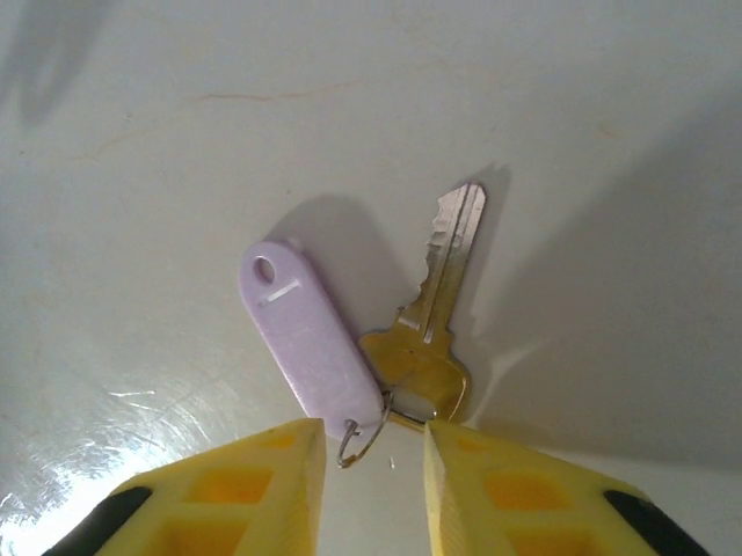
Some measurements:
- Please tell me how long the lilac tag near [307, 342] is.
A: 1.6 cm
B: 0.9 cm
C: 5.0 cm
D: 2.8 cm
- C: 5.0 cm
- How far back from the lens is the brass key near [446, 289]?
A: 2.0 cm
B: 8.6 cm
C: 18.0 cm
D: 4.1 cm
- B: 8.6 cm
